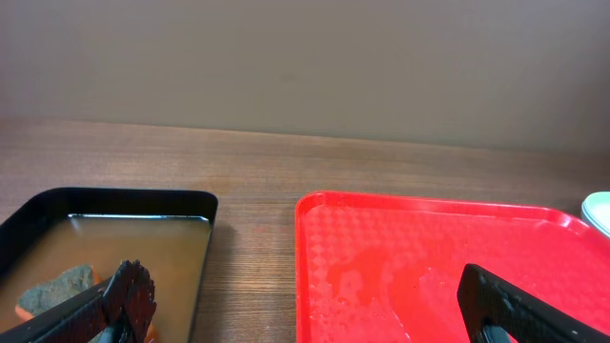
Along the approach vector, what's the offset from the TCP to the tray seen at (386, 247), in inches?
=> Roughly 8.6 in ahead of the tips.
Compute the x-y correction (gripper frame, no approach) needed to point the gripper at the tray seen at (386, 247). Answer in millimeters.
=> It's 95 mm right and 167 mm down.
